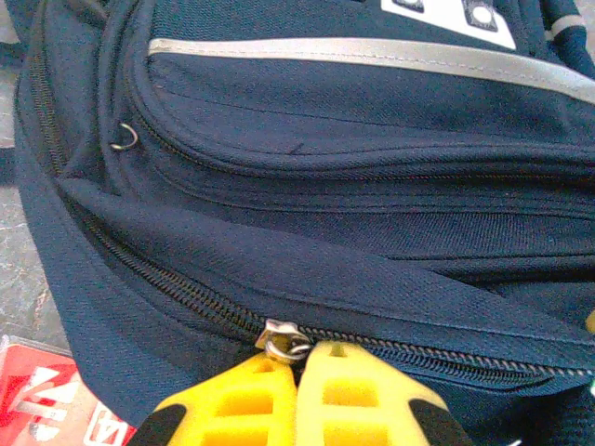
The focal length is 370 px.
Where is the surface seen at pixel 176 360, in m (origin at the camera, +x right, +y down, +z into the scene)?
(-0.032, 0.038, 0.100)

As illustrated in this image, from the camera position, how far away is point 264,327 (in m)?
0.085

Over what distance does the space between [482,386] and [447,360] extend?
0.016 metres

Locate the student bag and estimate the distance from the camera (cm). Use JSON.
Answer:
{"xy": [324, 232], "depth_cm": 11.1}

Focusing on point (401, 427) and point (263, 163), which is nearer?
point (401, 427)

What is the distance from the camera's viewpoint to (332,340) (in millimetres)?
83

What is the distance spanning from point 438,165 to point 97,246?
102 mm

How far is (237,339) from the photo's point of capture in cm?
9.3

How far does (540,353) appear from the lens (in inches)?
3.07

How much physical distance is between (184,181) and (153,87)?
0.033 metres

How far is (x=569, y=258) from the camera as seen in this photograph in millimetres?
111

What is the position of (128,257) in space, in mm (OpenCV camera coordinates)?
(-46, 10, 103)

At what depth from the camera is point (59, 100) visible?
0.132 m

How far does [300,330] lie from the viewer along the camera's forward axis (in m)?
0.083

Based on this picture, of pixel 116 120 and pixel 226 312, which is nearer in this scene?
pixel 226 312

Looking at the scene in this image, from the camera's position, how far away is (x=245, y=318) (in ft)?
0.288

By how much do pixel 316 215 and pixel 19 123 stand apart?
111mm

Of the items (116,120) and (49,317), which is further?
(49,317)
